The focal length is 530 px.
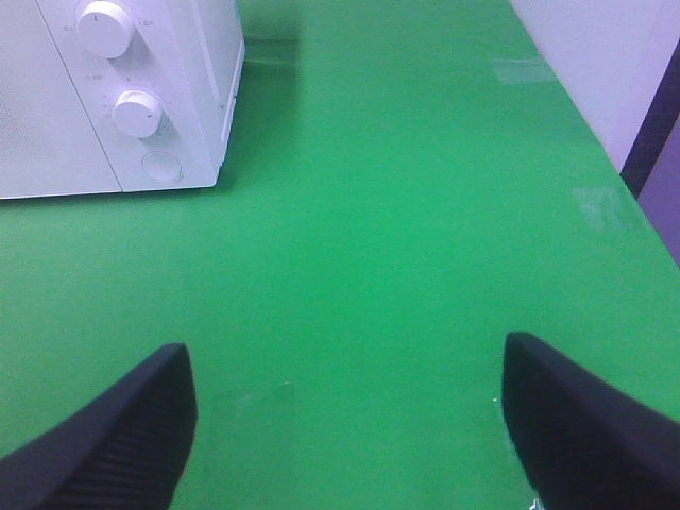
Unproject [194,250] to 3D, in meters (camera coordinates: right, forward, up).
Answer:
(-0.129, 0.471, -0.013)

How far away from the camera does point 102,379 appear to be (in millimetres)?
388

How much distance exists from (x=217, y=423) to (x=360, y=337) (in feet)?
0.397

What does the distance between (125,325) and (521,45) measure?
2.009 ft

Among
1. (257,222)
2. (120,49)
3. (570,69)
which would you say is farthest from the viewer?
(570,69)

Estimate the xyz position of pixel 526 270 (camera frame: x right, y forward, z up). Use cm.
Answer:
(16.0, 46.0, -3.0)

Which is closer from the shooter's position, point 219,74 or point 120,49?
point 120,49

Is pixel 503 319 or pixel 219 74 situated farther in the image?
pixel 219 74

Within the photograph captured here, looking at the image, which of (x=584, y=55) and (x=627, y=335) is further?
(x=584, y=55)

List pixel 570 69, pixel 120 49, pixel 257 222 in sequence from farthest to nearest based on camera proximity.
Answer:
pixel 570 69 → pixel 257 222 → pixel 120 49

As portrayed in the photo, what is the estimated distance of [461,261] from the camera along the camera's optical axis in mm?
465

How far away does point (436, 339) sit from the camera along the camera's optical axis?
410 mm

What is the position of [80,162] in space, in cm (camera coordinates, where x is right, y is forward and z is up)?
(-23.6, 48.7, 6.7)

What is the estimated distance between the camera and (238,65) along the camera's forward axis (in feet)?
2.095

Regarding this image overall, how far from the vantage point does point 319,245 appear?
47.7 cm

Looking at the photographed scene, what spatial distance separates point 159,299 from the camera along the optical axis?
1.427 ft

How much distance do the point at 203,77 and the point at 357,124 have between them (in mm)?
190

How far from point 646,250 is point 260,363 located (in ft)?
1.145

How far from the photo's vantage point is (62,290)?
44.0 centimetres

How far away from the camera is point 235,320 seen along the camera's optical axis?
1.382 ft

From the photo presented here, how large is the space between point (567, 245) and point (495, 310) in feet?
0.352

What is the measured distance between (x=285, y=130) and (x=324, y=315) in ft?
0.827

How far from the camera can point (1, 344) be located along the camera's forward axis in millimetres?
405
